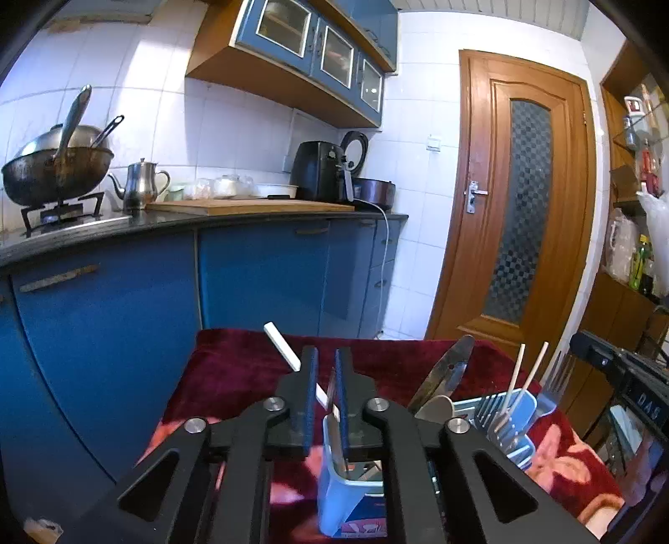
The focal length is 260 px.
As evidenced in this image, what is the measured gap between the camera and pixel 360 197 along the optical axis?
1.27m

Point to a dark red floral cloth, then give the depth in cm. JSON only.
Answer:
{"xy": [234, 368], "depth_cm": 33.7}

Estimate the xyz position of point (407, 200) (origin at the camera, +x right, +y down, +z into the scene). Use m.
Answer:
(0.461, -0.501, 1.401)

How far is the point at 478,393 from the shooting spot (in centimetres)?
32.3

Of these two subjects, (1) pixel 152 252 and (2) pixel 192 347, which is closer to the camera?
(1) pixel 152 252

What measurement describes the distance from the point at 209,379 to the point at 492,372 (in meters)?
0.46

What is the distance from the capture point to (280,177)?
1221 mm

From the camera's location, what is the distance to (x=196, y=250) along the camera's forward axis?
45.2 cm

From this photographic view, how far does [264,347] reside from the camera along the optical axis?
0.40 metres

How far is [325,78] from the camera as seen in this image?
0.82 m

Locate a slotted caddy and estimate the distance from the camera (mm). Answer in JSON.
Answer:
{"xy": [523, 412], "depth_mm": 171}

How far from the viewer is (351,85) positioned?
97.4 cm

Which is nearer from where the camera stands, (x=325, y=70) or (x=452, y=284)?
(x=325, y=70)

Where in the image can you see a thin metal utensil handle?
(335,438)

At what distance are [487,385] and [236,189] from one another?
2.912 ft

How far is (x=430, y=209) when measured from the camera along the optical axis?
1341 millimetres

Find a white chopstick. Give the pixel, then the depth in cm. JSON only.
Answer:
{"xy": [281, 344], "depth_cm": 17.5}

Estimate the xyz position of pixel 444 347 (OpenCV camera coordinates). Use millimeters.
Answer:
(223, 116, 452)

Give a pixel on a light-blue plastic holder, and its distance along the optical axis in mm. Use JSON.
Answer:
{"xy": [349, 498], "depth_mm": 111}

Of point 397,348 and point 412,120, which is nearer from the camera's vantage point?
point 397,348

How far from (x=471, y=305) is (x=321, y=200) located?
100.5 centimetres

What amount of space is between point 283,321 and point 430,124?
52.74 inches
